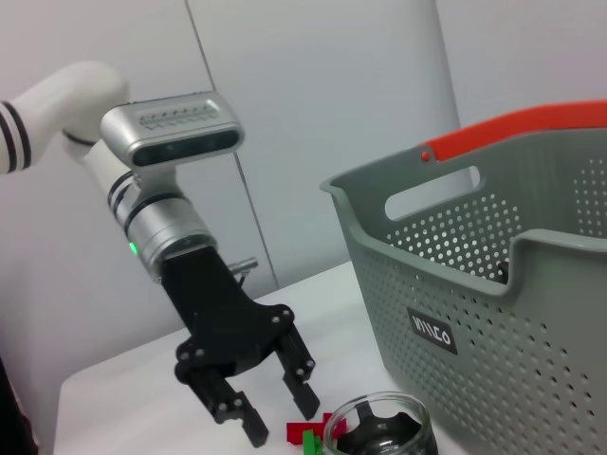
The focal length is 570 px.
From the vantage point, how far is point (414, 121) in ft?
3.039

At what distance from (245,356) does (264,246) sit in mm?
474

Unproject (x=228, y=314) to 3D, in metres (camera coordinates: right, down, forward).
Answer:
(-0.062, 0.065, 0.440)

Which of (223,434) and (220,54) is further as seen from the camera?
(220,54)

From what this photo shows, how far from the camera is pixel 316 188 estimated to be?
89.9 cm

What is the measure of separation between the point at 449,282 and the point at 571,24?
17.65 inches

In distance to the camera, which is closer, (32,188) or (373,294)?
(373,294)

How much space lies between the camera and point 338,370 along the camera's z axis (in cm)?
59.4

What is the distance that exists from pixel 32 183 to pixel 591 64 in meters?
0.695

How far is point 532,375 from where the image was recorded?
311 mm

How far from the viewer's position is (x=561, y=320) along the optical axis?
10.81 inches

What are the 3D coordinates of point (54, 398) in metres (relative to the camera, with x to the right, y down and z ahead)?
(-0.362, 0.241, 0.825)

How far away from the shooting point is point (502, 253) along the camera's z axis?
2.023 ft

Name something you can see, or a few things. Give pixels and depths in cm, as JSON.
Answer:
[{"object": "teacup", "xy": [379, 439], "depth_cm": 43.1}]

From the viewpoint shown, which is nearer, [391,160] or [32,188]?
[391,160]

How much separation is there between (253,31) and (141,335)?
18.42 inches

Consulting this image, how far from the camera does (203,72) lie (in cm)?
80.7

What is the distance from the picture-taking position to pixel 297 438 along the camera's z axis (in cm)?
48.4
